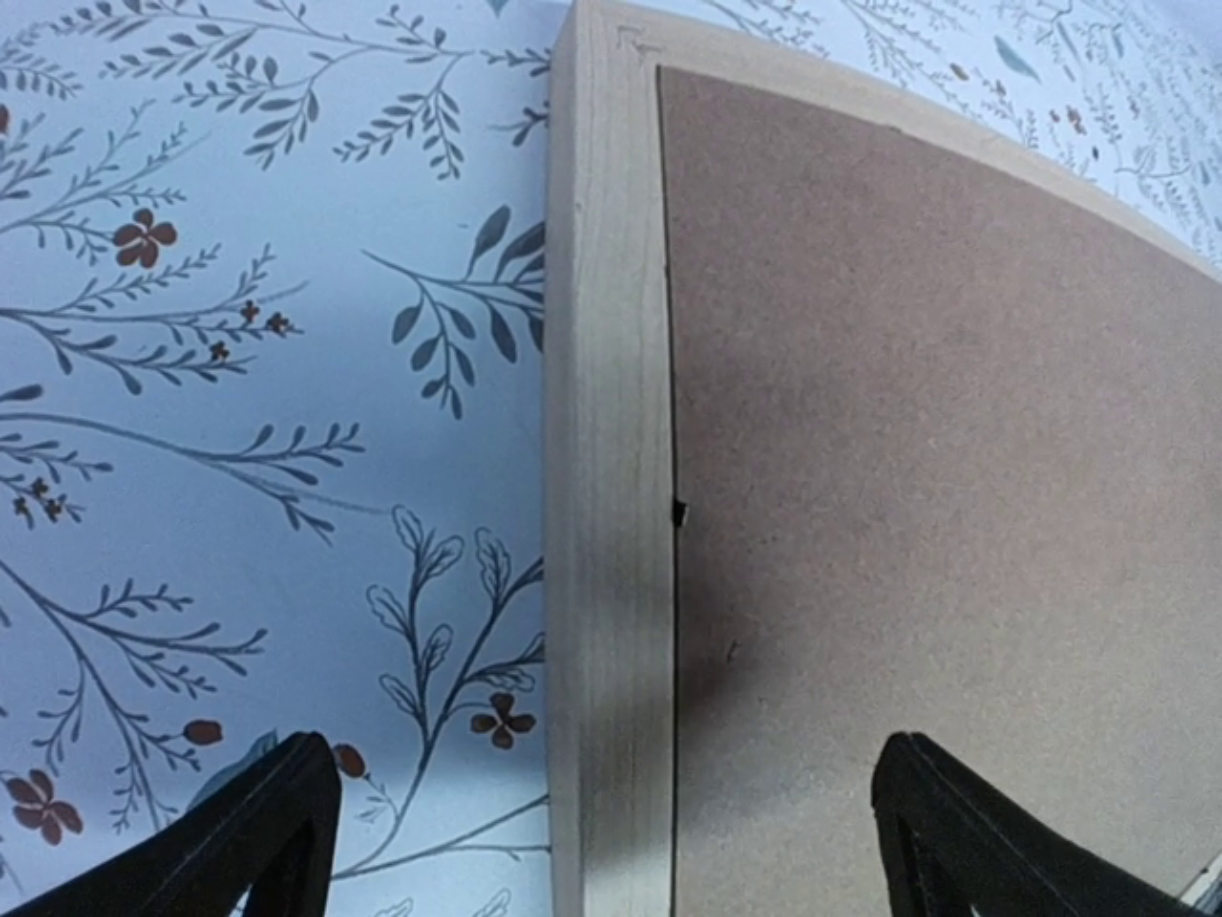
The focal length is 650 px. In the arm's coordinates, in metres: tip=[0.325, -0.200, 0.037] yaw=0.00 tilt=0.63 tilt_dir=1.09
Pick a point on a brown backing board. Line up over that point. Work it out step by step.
Brown backing board: pixel (948, 383)
Where the gripper would land: (585, 754)
Offset right in the image: about 0.095 m
Offset up in the image: about 0.072 m
Image right, in the arm's axes = (cos(yaw), sin(yaw)) = (cos(0.00), sin(0.00)) = (1.000, 0.000)
Image up, in the arm's axes = (-sin(yaw), cos(yaw)) = (0.000, 1.000)
Move = offset right * image right + offset up * image up = 0.095 * (1.000, 0.000) + 0.072 * (0.000, 1.000) = (0.095, 0.072) m
Target = tip + move = (0.325, -0.200) + (0.095, 0.072) = (0.420, -0.128) m
Distance to move = sqrt(0.095^2 + 0.072^2) = 0.119 m
Lined up before the move (within 0.02 m)? 0.119 >= 0.02, so no
